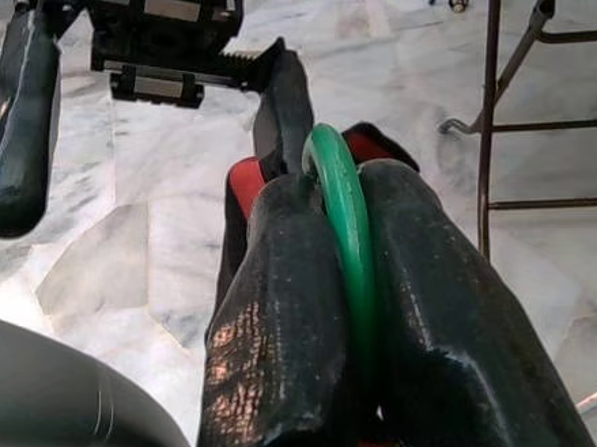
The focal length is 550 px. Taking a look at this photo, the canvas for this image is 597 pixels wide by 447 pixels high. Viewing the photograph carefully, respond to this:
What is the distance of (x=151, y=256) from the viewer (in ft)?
4.030

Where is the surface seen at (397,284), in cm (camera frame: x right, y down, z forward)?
(1.1, 0.7, 6.3)

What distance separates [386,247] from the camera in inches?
2.62

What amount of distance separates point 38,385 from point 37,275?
38.54 inches

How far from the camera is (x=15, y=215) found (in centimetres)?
13.9

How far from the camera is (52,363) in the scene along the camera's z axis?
14.20 inches

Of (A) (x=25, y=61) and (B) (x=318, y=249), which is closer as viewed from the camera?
(B) (x=318, y=249)

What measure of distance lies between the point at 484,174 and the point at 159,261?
0.710 metres

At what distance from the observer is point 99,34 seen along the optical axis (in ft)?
0.613

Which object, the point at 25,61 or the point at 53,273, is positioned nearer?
the point at 25,61

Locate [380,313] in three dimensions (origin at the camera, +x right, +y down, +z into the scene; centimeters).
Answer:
(1.0, 1.1, 6.5)

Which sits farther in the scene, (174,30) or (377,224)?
(174,30)

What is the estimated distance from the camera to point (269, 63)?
0.198 metres

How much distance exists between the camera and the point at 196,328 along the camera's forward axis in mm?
1087

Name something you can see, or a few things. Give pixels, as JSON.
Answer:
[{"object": "green hanger", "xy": [336, 197]}]

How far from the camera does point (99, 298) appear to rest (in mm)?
1161

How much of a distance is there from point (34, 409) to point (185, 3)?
280 millimetres

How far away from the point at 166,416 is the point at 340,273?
0.456 m
